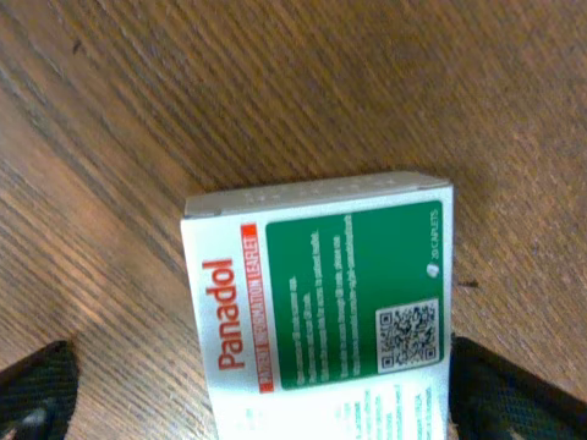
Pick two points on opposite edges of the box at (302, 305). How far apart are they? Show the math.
Actual span ≈ 4.9 cm
Edge pixels: (193, 305), (449, 305)
Span in the image = 449 - 193 = 256 px
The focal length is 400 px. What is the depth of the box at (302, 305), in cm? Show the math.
Depth = focal length · actual span / span in the image = 400 · 4.9 / 256 = 7.7 cm
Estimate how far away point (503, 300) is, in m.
0.112
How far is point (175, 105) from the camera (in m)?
0.089
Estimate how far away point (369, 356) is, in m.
0.077
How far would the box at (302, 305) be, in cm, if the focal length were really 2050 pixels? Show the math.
Depth = focal length · actual span / span in the image = 2050 · 4.9 / 256 = 39.2 cm
